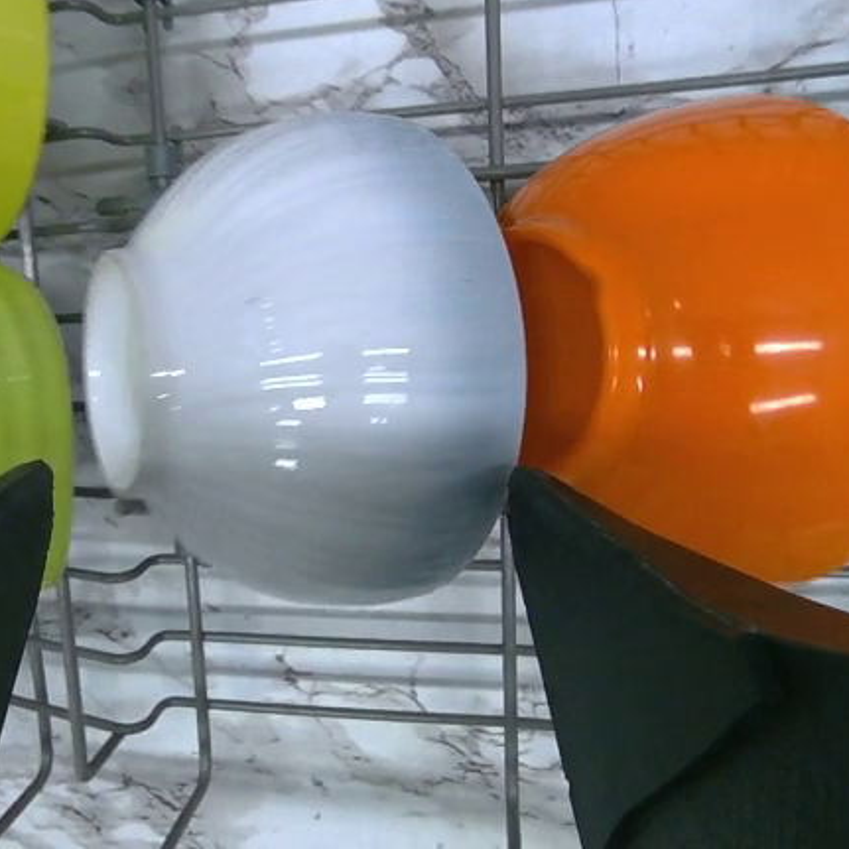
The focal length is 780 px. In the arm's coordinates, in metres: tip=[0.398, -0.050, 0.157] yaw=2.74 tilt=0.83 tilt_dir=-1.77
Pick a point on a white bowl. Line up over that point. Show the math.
White bowl: at (304, 347)
Going straight down, the gripper lands at: (278, 483)
Offset right in the picture ≈ 0.007 m
Offset up in the picture ≈ 0.026 m
Picture right, in the arm's axes = (cos(yaw), sin(yaw)) = (cos(2.74), sin(2.74)) = (-0.920, 0.391)
Picture up, in the arm's axes = (-sin(yaw), cos(yaw)) = (-0.391, -0.920)
Move = offset right × picture right + offset up × picture up = 0.007 × (-0.920, 0.391) + 0.026 × (-0.391, -0.920) = (-0.017, -0.021) m
Target = tip + move = (0.398, -0.050) + (-0.017, -0.021) = (0.381, -0.071) m
Distance to move = √((-0.017)² + (-0.021)²) = 0.027 m
Lined up before moving (within 0.02 m)? 0.027 ≥ 0.02, so no
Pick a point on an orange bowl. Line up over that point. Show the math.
Orange bowl: at (725, 259)
Going straight down, the gripper lands at: (278, 483)
Offset right in the picture ≈ 0.081 m
Offset up in the picture ≈ 0.042 m
Picture right, in the arm's axes = (cos(yaw), sin(yaw)) = (cos(2.74), sin(2.74)) = (-0.920, 0.391)
Picture up, in the arm's axes = (-sin(yaw), cos(yaw)) = (-0.391, -0.920)
Move = offset right × picture right + offset up × picture up = 0.081 × (-0.920, 0.391) + 0.042 × (-0.391, -0.920) = (-0.091, -0.007) m
Target = tip + move = (0.398, -0.050) + (-0.091, -0.007) = (0.307, -0.057) m
Distance to move = √((-0.091)² + (-0.007)²) = 0.091 m
Lined up before moving (within 0.02 m)? 0.091 ≥ 0.02, so no
